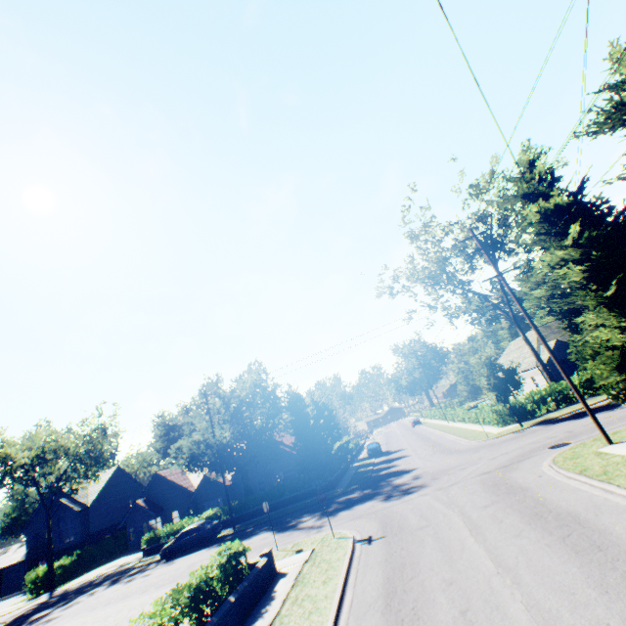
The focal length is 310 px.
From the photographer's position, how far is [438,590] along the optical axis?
26.1 feet

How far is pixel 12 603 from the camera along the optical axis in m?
33.1

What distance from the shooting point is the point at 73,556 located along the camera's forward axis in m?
35.6

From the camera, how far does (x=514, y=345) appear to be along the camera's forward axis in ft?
157

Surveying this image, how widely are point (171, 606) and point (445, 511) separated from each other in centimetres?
1042

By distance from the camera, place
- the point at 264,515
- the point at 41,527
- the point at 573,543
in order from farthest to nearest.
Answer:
1. the point at 41,527
2. the point at 264,515
3. the point at 573,543

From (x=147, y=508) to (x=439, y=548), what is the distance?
41649mm

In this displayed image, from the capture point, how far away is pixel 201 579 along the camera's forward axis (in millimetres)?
9820

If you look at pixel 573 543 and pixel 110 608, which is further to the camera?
pixel 110 608

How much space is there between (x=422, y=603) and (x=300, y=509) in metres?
19.3

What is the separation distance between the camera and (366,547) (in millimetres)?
12453

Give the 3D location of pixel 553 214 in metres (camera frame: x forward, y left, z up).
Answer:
(13.40, -10.28, 4.21)

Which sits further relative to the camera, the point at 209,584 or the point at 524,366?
the point at 524,366

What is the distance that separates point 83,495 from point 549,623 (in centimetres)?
5656

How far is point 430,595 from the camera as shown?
7867 mm

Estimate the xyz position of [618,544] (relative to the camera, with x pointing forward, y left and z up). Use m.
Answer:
(7.14, -6.98, -5.28)

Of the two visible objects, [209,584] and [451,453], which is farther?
[451,453]

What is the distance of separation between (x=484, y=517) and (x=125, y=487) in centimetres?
5569

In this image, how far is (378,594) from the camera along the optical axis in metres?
8.82

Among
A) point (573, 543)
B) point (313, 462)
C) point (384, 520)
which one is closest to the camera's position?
point (573, 543)

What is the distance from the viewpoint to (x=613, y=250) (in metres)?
11.8

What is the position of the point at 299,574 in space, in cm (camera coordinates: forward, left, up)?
(1191, 50, -996)

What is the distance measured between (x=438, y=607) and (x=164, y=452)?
273ft
